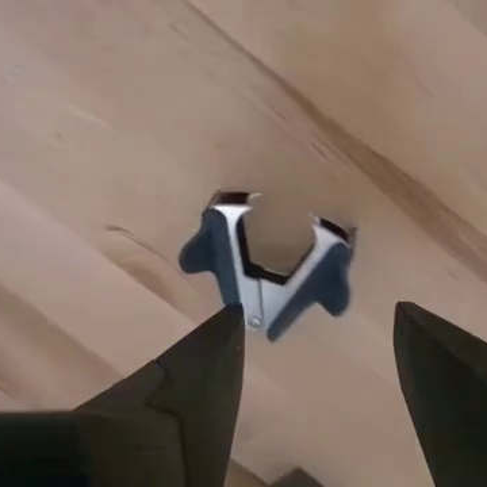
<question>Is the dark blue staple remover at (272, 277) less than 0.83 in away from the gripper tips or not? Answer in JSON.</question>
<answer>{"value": false}</answer>
